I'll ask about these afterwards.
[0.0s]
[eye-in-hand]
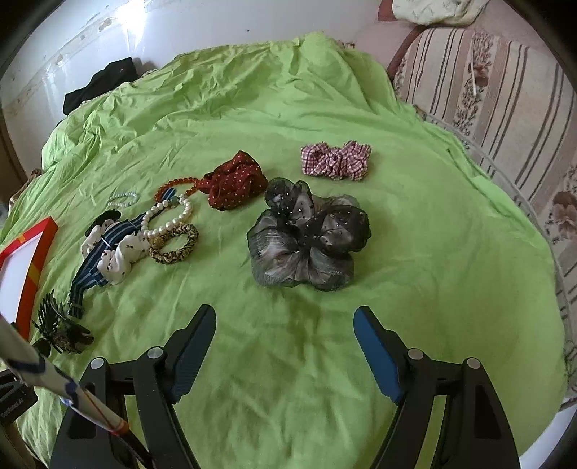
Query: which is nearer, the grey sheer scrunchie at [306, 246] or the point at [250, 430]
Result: point at [250, 430]
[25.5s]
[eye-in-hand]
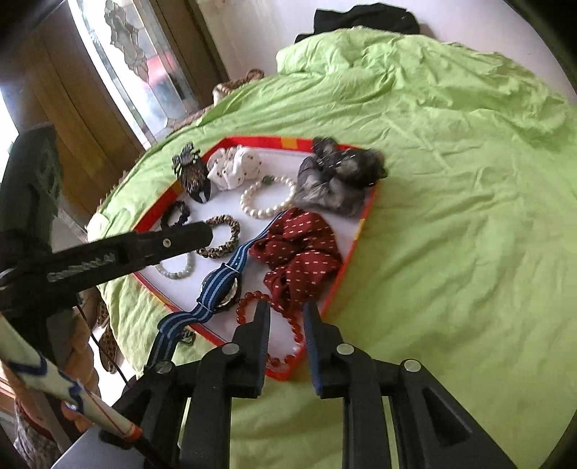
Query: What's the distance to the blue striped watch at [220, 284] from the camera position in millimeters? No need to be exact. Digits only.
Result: 190
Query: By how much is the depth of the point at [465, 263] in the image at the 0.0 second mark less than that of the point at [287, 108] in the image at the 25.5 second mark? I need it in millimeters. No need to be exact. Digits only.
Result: 253
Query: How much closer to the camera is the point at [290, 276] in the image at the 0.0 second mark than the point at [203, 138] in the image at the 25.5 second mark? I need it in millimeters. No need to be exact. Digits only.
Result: 244
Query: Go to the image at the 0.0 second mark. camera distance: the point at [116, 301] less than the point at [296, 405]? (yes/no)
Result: No
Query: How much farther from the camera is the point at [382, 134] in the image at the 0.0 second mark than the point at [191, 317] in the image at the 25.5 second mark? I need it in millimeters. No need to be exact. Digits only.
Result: 141
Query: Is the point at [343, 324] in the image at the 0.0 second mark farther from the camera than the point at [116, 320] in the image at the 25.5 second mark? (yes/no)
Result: No
